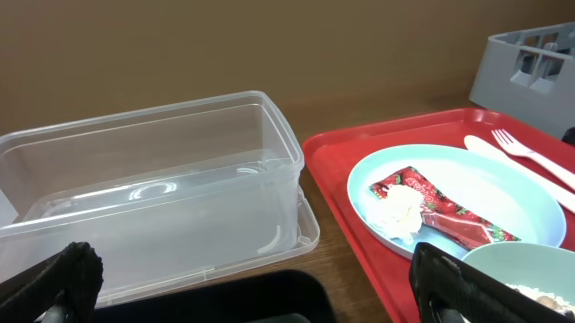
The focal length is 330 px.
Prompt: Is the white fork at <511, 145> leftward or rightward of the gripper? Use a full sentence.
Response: Aligning the TCP with the white fork at <511, 145> requires a shift to the right.

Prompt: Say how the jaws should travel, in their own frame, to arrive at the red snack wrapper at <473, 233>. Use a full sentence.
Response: In the end effector's own frame, reaching the red snack wrapper at <473, 233> takes a move of 19.2 cm to the right, 12.2 cm down and 14.9 cm forward.

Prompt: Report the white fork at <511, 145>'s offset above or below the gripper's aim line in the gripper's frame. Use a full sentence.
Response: The TCP, moving up or down in the gripper's frame to center on the white fork at <511, 145>, needs to go 10.4 cm down.

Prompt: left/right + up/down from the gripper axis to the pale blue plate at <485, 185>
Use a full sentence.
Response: The sideways and vertical offset from the gripper's axis to the pale blue plate at <485, 185> is 25.0 cm to the right and 12.1 cm down.

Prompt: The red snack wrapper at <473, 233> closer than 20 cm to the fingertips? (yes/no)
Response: No

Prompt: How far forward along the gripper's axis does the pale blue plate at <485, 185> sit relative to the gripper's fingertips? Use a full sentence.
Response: The along-axis distance from the fingertips to the pale blue plate at <485, 185> works out to 22.4 cm.

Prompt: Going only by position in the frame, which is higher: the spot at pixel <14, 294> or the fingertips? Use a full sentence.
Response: In the frame, the fingertips appear higher than the spot at pixel <14, 294>.

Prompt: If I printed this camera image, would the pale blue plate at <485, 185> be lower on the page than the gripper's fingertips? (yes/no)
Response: No.

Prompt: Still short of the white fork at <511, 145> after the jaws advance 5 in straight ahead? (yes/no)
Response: Yes

